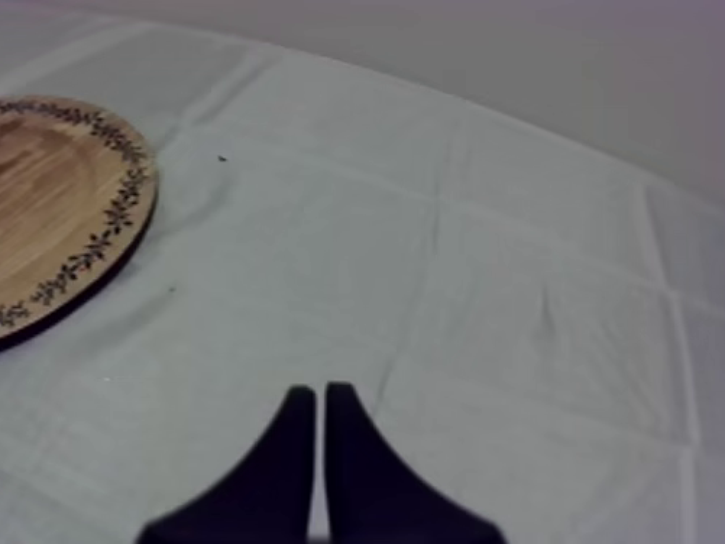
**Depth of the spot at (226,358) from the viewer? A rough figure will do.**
12 inches

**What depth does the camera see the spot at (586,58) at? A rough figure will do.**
21 inches

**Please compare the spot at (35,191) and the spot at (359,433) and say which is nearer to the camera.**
the spot at (359,433)

